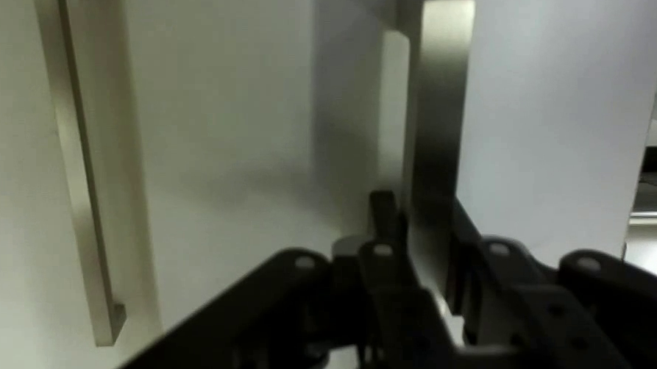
The spot at pixel [446, 220] has a depth from the camera of 14 cm.
From the spot at pixel [243, 205] to the spot at pixel [40, 260] it is 7 cm.
Relative to the camera, the spot at pixel [211, 122] sits at a depth of 16 cm.
The segment joining the spot at pixel [446, 220] and the spot at pixel [211, 122] has a length of 7 cm.
Going straight from the spot at pixel [96, 90] to the spot at pixel [340, 151] covers 7 cm.
Of the spot at pixel [86, 323] and the spot at pixel [96, 90], the one farther from the camera is the spot at pixel [86, 323].
The distance between the camera and the spot at pixel [340, 151] comes out to 17 cm.
The camera sees the spot at pixel [243, 205] at a depth of 17 cm.
